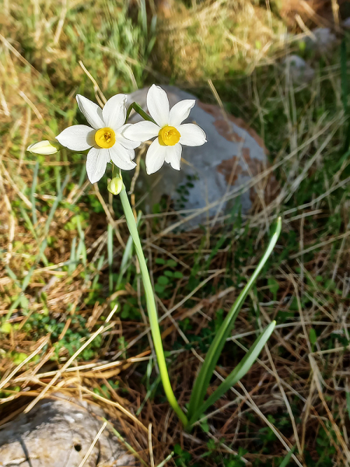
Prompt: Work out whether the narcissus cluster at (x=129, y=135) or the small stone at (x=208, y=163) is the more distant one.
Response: the small stone

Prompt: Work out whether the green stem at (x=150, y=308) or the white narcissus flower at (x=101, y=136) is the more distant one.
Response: the green stem

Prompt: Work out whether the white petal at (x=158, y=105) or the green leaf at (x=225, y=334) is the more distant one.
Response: the green leaf

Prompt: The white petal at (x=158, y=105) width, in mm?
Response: 10 mm

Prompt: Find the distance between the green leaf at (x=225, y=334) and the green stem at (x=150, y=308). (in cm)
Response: 6.1 cm

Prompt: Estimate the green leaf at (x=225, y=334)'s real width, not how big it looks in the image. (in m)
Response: 0.007 m

